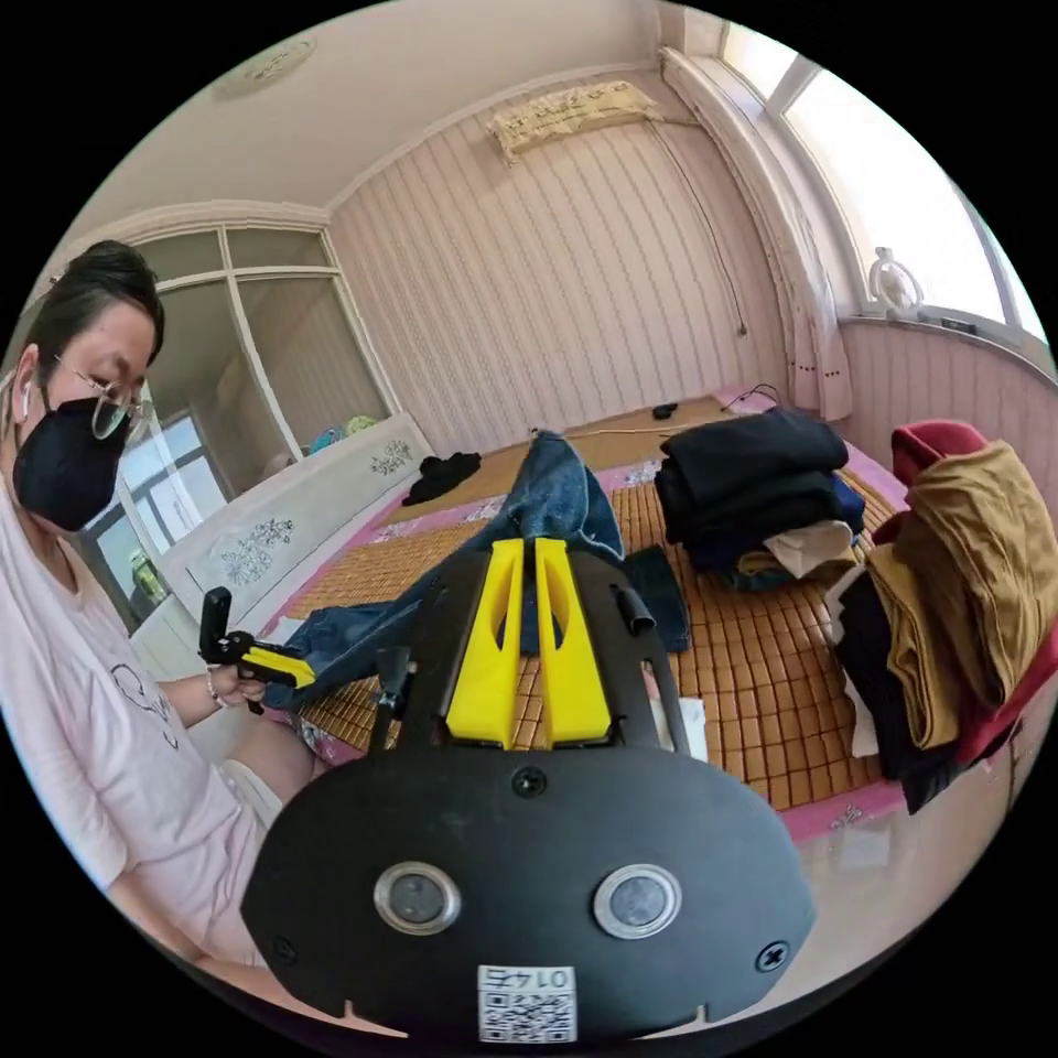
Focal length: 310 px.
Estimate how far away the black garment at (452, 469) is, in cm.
187.7
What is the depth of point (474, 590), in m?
0.09
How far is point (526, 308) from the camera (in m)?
1.52
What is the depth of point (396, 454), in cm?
189.6
